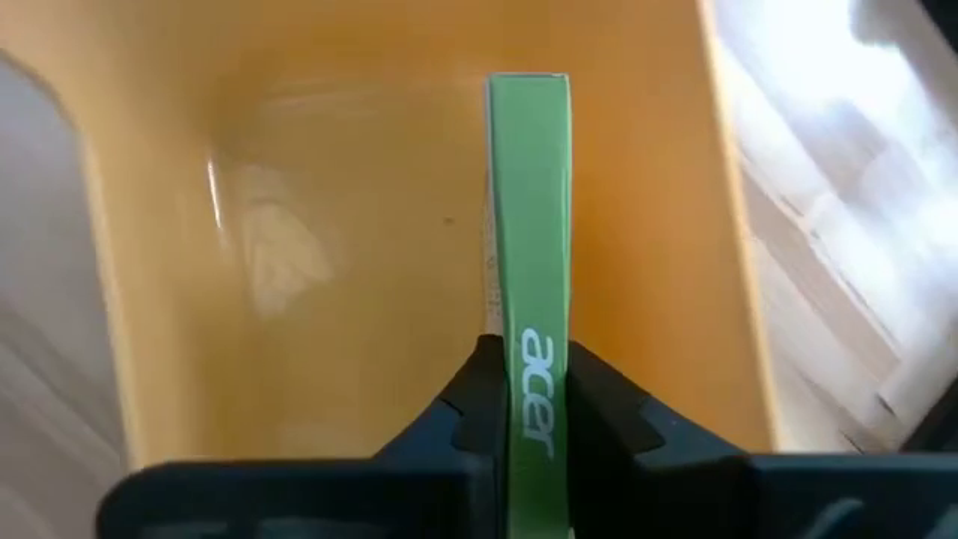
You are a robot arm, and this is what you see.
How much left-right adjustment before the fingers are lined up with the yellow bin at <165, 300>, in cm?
left by 9.5
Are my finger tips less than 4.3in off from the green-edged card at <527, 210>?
Yes
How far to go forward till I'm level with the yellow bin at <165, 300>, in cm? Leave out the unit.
1.9
